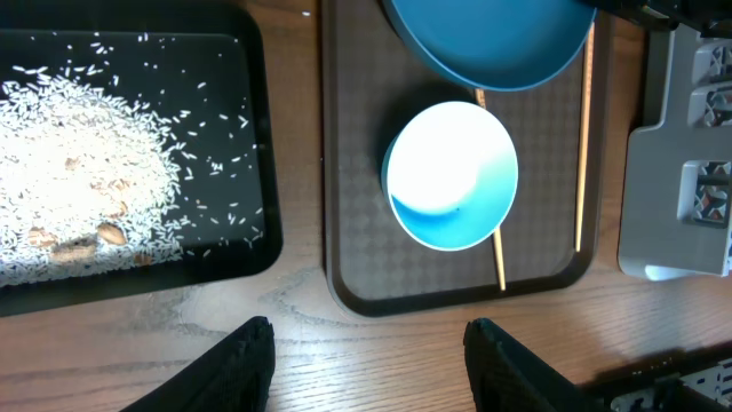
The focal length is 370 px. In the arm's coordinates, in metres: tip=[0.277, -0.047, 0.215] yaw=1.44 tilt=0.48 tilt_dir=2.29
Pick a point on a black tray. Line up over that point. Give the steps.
Black tray: pixel (204, 24)
Where the gripper would land: (283, 228)
Gap right in the image ≈ -0.052 m
Gap up in the image ≈ 0.145 m
Image right, in the arm's axes = (cos(yaw), sin(yaw)) = (cos(1.44), sin(1.44)) = (0.130, 0.991)
Image up, in the arm's axes = (-sin(yaw), cos(yaw)) = (-0.991, 0.130)
Move = gap right * image right + gap up * image up = -0.052 * (0.130, 0.991) + 0.145 * (-0.991, 0.130) = (-0.150, -0.033) m
Goal = tip + move = (0.277, -0.047) + (-0.150, -0.033) = (0.127, -0.080) m
Distance to move = sqrt((-0.150)^2 + (-0.033)^2) = 0.154 m
Already lined up (within 0.02 m)? 0.154 >= 0.02, so no
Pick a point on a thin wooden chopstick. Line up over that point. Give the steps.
Thin wooden chopstick: pixel (496, 251)
Where the gripper would land: (283, 228)
Gap right in the image ≈ 0.218 m
Gap up in the image ≈ -0.038 m
Image right, in the arm's axes = (cos(yaw), sin(yaw)) = (cos(1.44), sin(1.44)) = (0.130, 0.991)
Image up, in the arm's axes = (-sin(yaw), cos(yaw)) = (-0.991, 0.130)
Move = gap right * image right + gap up * image up = 0.218 * (0.130, 0.991) + (-0.038) * (-0.991, 0.130) = (0.066, 0.211) m
Goal = tip + move = (0.277, -0.047) + (0.066, 0.211) = (0.343, 0.164) m
Distance to move = sqrt(0.066^2 + 0.211^2) = 0.221 m
Already lined up (within 0.02 m)? 0.221 >= 0.02, so no
